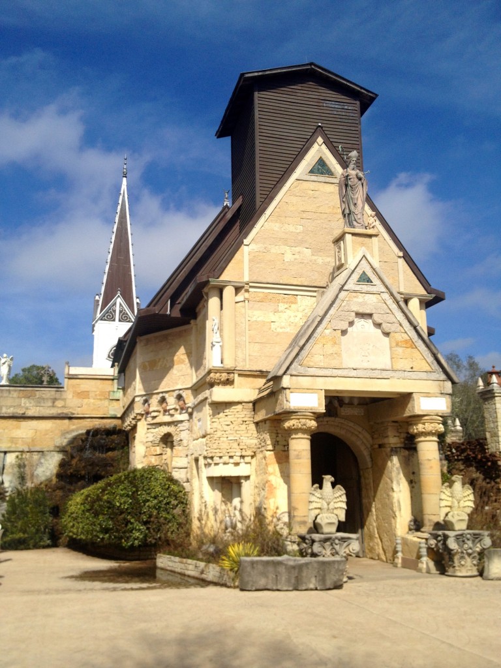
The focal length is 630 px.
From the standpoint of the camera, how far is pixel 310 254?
1744 centimetres

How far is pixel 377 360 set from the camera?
13898mm

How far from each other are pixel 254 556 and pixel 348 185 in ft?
29.5

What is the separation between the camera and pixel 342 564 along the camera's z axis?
10.4 metres

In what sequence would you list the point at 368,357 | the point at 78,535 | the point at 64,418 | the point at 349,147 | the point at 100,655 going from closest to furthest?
the point at 100,655 → the point at 368,357 → the point at 78,535 → the point at 349,147 → the point at 64,418

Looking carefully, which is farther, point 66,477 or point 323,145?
point 66,477

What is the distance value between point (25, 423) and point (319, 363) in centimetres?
1505

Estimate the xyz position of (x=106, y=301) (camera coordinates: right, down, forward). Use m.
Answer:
(-14.02, -3.20, 61.31)

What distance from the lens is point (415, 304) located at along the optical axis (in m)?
18.0

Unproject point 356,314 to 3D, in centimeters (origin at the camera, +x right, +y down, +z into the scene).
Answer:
(237, -43, 1412)

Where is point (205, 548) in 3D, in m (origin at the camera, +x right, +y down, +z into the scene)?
(-0.94, 4.42, 13.04)

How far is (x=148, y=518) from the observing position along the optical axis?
52.9 feet

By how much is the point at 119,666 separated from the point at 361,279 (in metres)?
10.2

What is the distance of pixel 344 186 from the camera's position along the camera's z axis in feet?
51.1

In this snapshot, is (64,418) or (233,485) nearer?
(233,485)

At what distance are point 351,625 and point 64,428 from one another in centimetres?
1882

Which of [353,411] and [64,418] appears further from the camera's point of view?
[64,418]

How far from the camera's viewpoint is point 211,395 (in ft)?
50.2

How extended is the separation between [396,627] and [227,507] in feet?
27.1

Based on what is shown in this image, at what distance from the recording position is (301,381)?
42.9 feet

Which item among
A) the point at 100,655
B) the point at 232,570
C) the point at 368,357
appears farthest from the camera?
the point at 368,357

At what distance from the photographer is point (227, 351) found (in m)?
15.6

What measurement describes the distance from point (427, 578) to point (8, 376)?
20526mm
